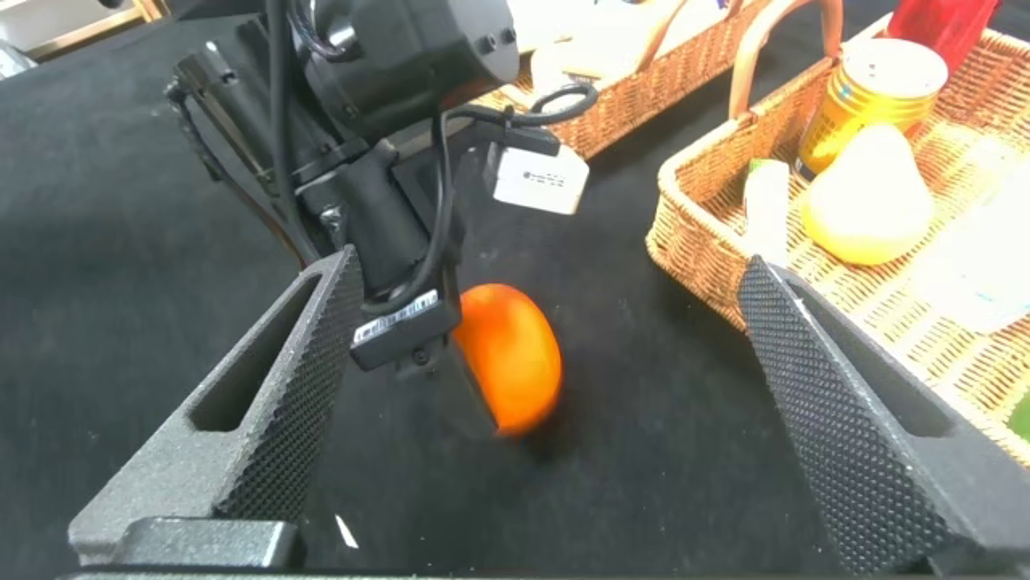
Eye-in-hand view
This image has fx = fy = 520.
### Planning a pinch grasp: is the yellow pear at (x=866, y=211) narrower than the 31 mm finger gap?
no

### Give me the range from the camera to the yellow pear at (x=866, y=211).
about 327 mm

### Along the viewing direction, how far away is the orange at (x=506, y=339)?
about 275 mm

